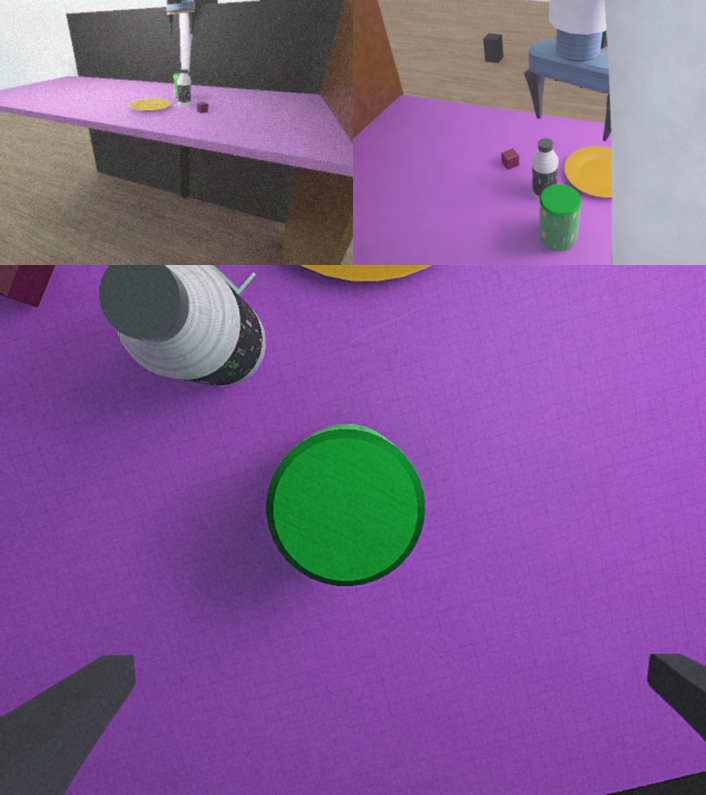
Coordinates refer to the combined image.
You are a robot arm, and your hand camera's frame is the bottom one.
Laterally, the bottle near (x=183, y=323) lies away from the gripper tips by 7.2 centimeters left.
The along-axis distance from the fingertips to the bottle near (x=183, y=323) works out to 13.8 centimeters.
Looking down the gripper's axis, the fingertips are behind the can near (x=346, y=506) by 15.9 centimeters.
